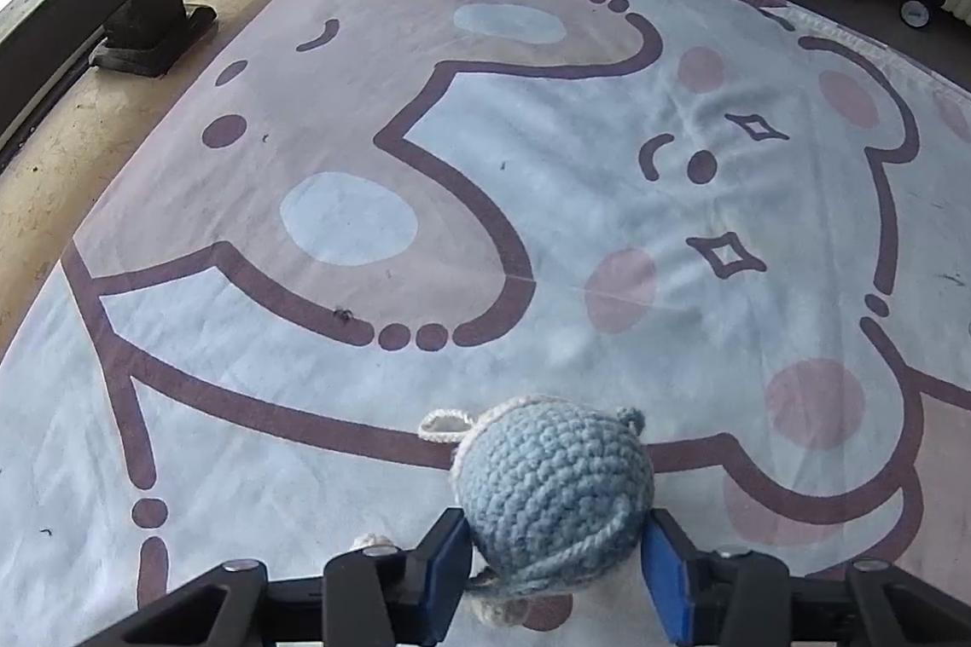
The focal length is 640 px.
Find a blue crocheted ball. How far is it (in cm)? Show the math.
Location: (551, 479)
Opposite edges: (540, 398), (571, 588)
Span in the image = sqrt((571 - 540)**2 + (588 - 398)**2) = 193 px
Real span ~ 4.6 cm
Distance = focal length * real span / span in the image = 640 * 4.6 / 193 = 15.3 cm
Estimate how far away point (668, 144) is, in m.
0.306
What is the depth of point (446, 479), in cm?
21.9
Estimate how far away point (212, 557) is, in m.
0.195
